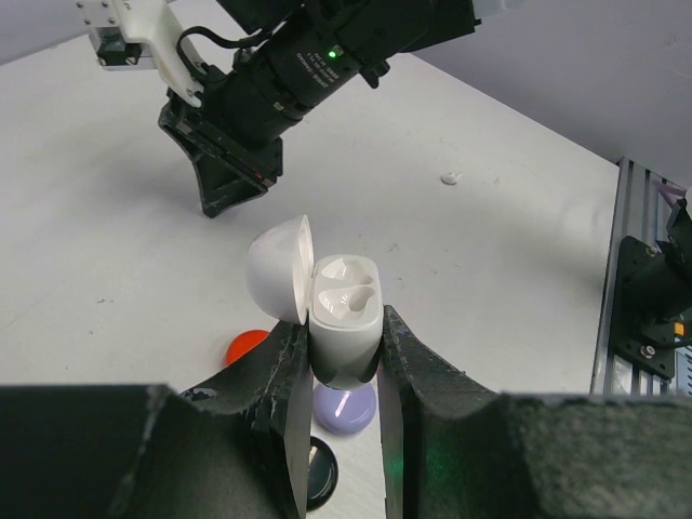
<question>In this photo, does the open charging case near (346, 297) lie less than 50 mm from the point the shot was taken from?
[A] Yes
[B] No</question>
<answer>[B] No</answer>
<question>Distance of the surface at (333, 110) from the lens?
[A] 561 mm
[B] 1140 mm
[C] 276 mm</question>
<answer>[A] 561 mm</answer>
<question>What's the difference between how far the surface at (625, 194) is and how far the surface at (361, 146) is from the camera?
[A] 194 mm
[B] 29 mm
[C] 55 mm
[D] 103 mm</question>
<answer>[D] 103 mm</answer>
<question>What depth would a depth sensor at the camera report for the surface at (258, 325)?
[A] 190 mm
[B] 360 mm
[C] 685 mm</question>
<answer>[B] 360 mm</answer>
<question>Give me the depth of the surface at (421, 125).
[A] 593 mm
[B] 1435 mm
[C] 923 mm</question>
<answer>[A] 593 mm</answer>
